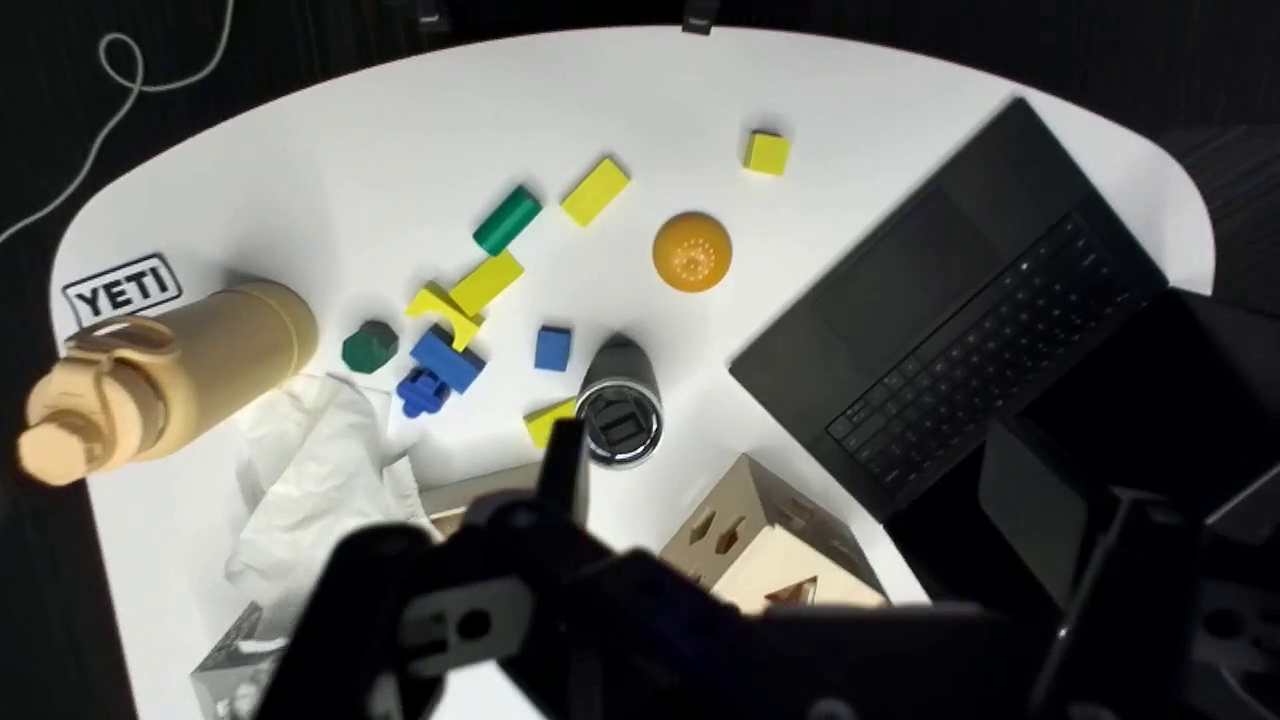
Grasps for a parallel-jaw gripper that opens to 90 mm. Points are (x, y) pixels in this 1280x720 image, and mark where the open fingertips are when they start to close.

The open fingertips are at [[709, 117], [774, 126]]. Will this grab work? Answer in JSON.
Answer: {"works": false, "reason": "slips"}

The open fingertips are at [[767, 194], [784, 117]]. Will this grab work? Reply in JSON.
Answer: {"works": true}

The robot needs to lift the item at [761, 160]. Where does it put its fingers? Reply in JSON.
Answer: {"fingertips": [[731, 150], [795, 158]]}

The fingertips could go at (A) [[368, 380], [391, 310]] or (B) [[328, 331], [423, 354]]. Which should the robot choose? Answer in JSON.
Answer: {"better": "A", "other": "blocked"}

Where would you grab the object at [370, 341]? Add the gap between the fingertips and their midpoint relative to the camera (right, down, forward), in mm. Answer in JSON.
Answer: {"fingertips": [[361, 377], [380, 306]], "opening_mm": 70, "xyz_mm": [-247, -18, 660]}

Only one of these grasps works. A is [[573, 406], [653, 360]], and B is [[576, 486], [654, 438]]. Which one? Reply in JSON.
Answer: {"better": "A", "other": "finger_hits_object"}

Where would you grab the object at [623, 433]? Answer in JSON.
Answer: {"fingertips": [[587, 422], [672, 394]]}

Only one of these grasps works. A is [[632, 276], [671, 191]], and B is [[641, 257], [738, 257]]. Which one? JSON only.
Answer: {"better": "B", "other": "slips"}

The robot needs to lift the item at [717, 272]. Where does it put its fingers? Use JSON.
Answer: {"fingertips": [[652, 282], [731, 218]]}

